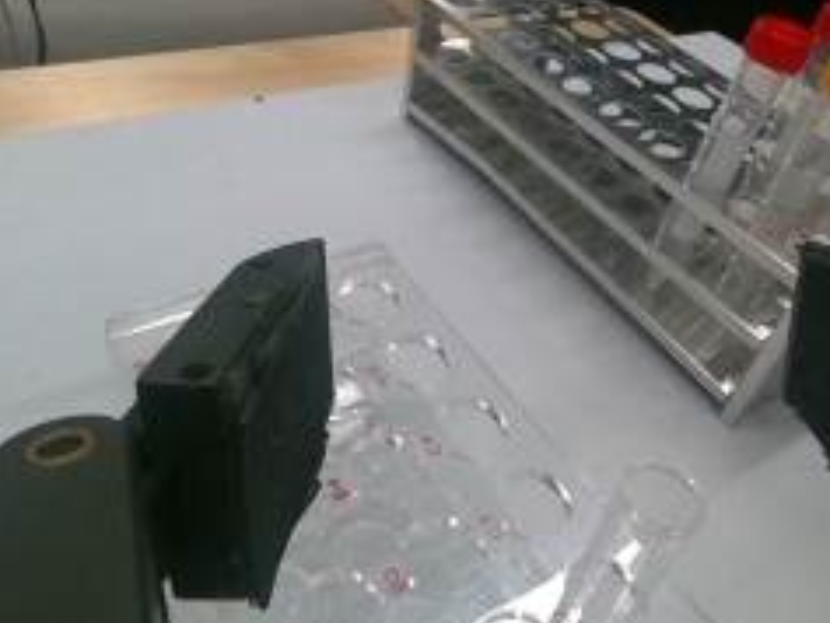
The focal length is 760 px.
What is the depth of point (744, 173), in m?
0.30
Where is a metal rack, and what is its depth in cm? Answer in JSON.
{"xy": [551, 85], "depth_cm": 32.3}
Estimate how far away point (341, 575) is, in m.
0.15
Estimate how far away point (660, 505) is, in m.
0.13
